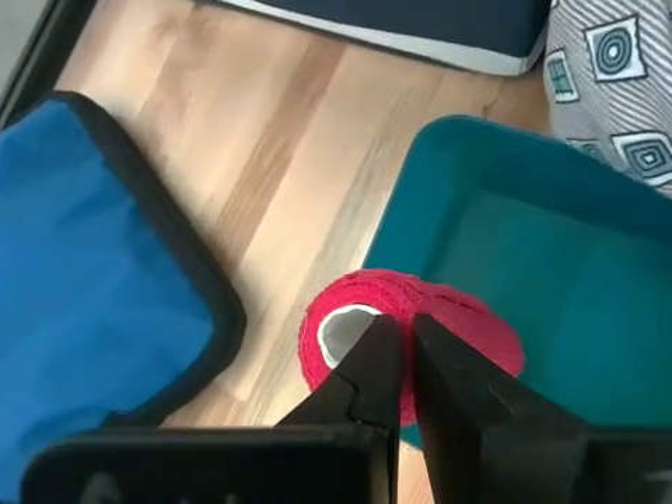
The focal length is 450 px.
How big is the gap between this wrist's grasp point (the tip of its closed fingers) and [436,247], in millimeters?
135

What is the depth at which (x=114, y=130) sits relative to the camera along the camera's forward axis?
1.047 feet

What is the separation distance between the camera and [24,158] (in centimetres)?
30.1

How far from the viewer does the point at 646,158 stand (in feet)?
0.39

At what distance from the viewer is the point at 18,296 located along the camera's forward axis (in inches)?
10.61

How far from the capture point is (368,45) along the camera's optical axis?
0.916 ft

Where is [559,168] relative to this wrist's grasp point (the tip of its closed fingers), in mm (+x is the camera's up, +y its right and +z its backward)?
(55, 77, -77)

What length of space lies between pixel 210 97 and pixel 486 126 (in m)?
0.21

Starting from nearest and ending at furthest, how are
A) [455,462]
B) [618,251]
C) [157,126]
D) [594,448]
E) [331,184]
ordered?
[594,448], [455,462], [618,251], [331,184], [157,126]

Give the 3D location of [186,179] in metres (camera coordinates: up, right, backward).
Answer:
(0.048, -0.099, -0.310)

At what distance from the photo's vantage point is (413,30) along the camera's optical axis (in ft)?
0.79

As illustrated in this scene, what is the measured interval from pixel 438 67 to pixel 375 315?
7.97 inches

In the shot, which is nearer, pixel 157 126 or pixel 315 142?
pixel 315 142

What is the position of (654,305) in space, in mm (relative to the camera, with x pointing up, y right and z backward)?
(-25, 146, -196)

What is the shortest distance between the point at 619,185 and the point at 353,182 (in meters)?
0.14

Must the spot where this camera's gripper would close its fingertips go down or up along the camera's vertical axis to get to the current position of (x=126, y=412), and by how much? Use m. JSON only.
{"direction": "down", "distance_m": 0.067}

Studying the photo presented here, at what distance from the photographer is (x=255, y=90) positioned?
0.30 metres

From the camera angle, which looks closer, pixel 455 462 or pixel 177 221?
pixel 455 462

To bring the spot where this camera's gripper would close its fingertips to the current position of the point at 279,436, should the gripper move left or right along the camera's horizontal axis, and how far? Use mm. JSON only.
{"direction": "left", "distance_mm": 22}

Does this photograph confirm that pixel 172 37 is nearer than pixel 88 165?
No

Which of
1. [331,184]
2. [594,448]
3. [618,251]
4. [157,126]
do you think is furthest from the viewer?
[157,126]

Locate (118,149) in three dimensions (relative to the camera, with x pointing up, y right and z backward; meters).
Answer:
(0.068, -0.142, -0.307)

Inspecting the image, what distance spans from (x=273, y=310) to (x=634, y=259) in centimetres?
19.1

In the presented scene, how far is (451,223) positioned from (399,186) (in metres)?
0.07

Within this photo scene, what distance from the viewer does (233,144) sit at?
302 millimetres

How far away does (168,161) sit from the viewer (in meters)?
0.32

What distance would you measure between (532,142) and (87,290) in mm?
245
